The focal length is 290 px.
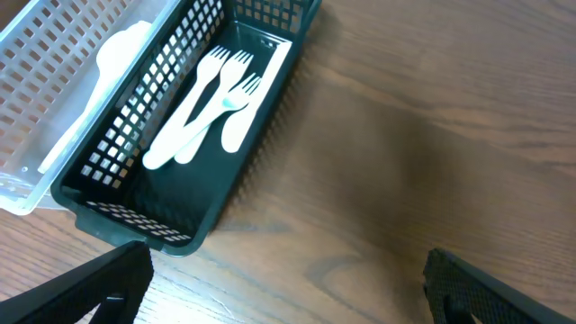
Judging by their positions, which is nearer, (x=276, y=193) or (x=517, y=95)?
(x=276, y=193)

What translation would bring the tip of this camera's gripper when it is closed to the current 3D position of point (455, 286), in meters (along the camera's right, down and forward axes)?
(0.047, -0.001, -0.016)

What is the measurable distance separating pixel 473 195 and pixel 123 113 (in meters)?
0.375

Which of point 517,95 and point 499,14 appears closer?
point 517,95

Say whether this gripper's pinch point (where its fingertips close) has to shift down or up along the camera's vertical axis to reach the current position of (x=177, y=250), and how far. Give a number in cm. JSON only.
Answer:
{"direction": "down", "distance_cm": 3.3}

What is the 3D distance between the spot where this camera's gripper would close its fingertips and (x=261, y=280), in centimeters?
21.6

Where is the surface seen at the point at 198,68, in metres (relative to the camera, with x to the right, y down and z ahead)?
(-0.103, -0.109, 0.347)

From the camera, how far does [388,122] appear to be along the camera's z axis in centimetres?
35.1

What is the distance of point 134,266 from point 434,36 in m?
0.441

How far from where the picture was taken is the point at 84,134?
234 millimetres

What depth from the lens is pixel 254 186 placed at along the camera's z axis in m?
0.320

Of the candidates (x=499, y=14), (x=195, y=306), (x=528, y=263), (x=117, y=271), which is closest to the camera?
(x=117, y=271)

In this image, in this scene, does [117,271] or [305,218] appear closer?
[117,271]

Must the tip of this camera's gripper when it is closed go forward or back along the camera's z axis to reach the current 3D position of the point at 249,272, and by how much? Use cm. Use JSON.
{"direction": "forward", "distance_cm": 19.9}

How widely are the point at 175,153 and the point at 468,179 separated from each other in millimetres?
332

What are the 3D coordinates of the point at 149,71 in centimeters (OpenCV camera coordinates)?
(-12.8, -8.4, 27.5)

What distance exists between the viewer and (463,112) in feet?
1.182

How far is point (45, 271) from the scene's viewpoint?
284mm

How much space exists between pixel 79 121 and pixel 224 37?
196 millimetres

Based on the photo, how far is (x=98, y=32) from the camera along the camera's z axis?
1.129 ft

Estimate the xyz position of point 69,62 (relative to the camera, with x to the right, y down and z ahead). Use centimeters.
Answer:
(-24.2, -11.0, 32.4)

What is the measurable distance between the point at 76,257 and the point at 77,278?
280 mm

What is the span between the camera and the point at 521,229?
319 millimetres

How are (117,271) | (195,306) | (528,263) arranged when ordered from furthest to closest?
(528,263) → (195,306) → (117,271)

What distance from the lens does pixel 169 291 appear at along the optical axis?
28.5 cm

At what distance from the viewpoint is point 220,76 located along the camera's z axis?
350 mm

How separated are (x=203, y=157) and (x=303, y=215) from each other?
12.6 cm
